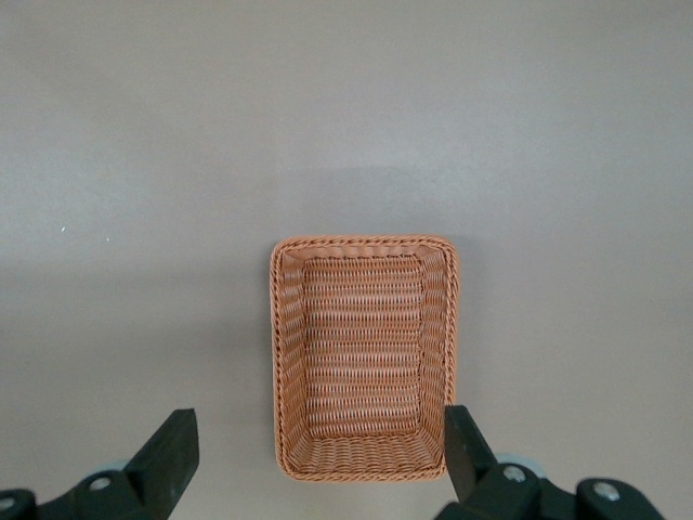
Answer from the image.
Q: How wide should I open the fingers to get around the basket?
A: 24.0 cm
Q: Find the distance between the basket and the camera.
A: 60.0 cm.
